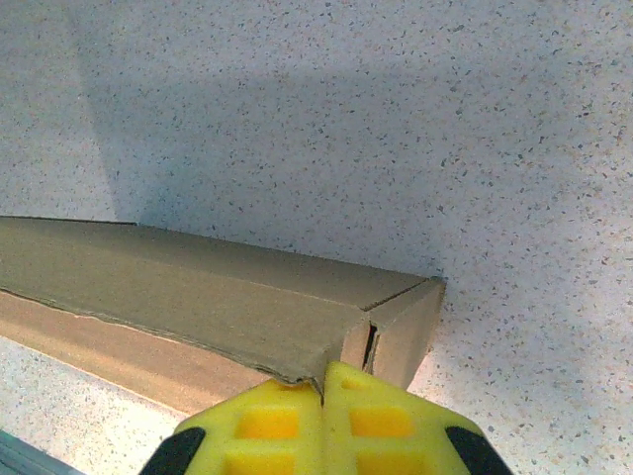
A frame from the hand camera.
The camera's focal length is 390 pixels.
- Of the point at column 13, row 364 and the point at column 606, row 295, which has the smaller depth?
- the point at column 606, row 295
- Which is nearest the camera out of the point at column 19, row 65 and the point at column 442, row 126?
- the point at column 442, row 126
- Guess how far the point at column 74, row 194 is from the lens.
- 16.3 inches
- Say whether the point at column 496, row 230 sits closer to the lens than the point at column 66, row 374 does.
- yes
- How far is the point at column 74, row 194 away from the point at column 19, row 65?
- 8.1 inches
